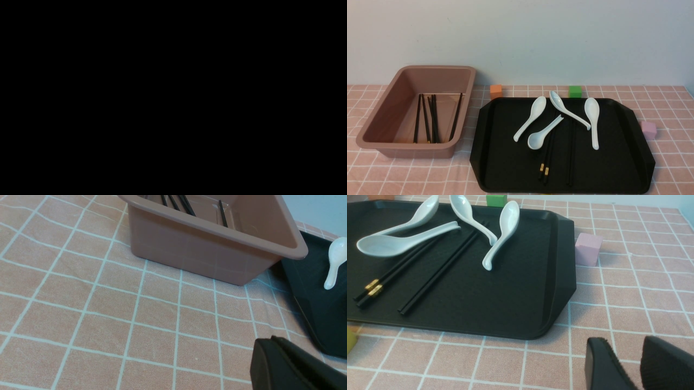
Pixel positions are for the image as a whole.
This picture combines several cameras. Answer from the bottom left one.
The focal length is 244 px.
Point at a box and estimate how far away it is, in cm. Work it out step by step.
Location: (206, 254)
Edges: (130, 240), (303, 240)
Span in pixels = 303 - 130 = 173 px
Actual span ~ 20.4 cm
Depth = focal length * actual span / span in pixels = 244 * 20.4 / 173 = 28.8 cm
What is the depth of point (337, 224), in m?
0.559
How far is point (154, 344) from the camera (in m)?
0.235
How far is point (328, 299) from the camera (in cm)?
38.2
